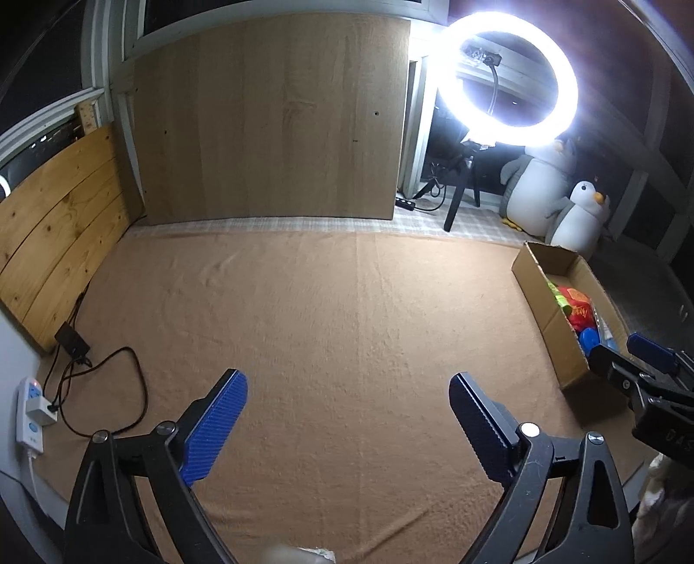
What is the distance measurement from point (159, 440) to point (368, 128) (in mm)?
487

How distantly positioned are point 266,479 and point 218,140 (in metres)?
0.53

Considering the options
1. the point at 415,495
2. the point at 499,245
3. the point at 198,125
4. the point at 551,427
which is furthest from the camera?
the point at 499,245

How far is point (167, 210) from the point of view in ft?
1.52

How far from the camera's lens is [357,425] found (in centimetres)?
24.9

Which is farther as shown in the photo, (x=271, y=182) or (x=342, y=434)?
(x=271, y=182)

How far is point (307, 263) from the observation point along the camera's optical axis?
40.6 cm

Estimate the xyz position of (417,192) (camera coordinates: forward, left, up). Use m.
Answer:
(0.569, -0.161, 0.236)

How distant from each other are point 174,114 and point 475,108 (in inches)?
22.35

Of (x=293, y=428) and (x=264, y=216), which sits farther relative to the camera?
(x=264, y=216)

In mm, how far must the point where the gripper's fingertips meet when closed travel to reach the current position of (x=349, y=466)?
158

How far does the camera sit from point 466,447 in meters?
0.23

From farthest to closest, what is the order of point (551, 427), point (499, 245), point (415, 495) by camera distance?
point (499, 245), point (551, 427), point (415, 495)

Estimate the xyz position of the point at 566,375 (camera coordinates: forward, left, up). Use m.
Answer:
(0.262, -0.300, -0.110)

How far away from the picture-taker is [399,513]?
0.19 meters

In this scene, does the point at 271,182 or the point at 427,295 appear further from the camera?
the point at 271,182

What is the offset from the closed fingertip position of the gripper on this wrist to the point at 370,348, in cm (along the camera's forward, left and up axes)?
(18.3, -2.8, -2.9)

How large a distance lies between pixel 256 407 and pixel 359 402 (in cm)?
11.0

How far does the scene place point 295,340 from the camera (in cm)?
31.4

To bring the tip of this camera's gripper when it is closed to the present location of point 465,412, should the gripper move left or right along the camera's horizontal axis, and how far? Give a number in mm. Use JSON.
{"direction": "right", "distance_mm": 45}

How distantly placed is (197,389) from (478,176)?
735 millimetres

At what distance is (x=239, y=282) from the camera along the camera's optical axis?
373 mm

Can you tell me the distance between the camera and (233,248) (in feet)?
1.40

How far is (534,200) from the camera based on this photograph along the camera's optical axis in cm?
46.6

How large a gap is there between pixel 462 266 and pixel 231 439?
422 millimetres

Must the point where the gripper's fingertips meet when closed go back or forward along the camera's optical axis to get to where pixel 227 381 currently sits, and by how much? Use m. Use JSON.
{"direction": "back", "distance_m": 0.037}

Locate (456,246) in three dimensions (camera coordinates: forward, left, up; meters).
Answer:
(0.462, -0.201, 0.090)
